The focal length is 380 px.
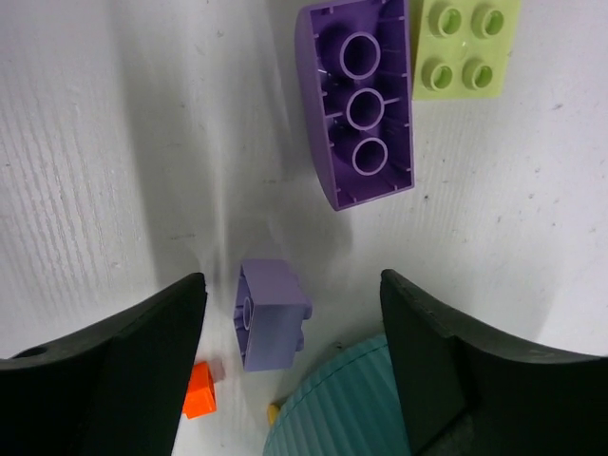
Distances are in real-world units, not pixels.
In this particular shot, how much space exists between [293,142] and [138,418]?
0.099 metres

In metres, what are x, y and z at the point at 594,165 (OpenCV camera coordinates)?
(0.149, -0.033, 0.191)

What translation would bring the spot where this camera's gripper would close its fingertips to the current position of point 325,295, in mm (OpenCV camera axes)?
(14, 11, 27)

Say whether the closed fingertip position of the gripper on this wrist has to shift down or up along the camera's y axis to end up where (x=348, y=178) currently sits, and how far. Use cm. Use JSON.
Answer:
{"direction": "up", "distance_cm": 3.7}

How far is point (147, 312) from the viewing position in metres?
0.100

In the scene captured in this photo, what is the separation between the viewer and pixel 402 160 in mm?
132

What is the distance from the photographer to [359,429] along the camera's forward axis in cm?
14.4

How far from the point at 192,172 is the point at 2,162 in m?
0.057

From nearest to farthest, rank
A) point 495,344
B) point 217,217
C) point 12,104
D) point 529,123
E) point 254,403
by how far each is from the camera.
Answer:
point 495,344
point 12,104
point 217,217
point 529,123
point 254,403

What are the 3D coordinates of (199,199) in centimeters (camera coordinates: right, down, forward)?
(-3.9, -1.2, 13.8)

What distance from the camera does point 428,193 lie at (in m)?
0.168

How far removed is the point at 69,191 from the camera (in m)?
0.124

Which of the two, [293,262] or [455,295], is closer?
[293,262]

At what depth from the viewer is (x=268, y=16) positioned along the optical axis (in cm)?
11.9

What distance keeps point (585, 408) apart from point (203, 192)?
0.123m

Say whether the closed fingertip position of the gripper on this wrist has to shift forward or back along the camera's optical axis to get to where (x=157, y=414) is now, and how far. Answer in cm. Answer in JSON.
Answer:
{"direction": "back", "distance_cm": 5.4}

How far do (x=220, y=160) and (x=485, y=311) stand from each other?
17.5cm

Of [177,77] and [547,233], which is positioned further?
[547,233]

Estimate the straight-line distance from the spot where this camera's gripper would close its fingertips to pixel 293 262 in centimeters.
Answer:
1.5

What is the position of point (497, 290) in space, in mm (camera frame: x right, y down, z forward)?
(109, 34, 212)

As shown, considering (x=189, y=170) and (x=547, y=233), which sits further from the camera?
(x=547, y=233)

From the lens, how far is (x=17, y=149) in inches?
4.51

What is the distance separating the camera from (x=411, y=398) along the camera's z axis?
0.100 meters

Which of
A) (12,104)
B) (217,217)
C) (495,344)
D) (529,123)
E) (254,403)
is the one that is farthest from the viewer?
(254,403)

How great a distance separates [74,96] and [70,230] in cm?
4.5

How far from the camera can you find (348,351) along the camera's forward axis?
0.182 meters

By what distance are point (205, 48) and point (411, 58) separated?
6.6 cm
